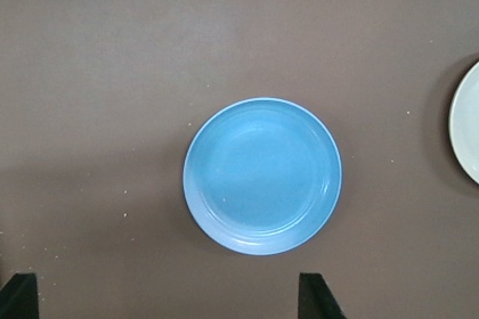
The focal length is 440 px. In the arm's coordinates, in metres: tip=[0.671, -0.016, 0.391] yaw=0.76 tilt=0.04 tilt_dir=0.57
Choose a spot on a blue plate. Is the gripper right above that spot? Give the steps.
Blue plate: pixel (264, 162)
Going straight down, the gripper lands at: (176, 134)
Gap right in the image ~ 0.109 m
Gap up in the image ~ -0.038 m
Image right, in the arm's axes = (cos(yaw), sin(yaw)) = (cos(0.76), sin(0.76)) = (0.725, 0.689)
Image up, in the arm's axes = (-sin(yaw), cos(yaw)) = (-0.689, 0.725)
Move = gap right * image right + gap up * image up = 0.109 * (0.725, 0.689) + (-0.038) * (-0.689, 0.725) = (0.105, 0.048) m
Goal = tip + move = (0.671, -0.016) + (0.105, 0.048) = (0.776, 0.032) m
Distance to move = sqrt(0.105**2 + 0.048**2) = 0.115 m
Lined up (within 0.02 m)? 0.115 >= 0.02, so no
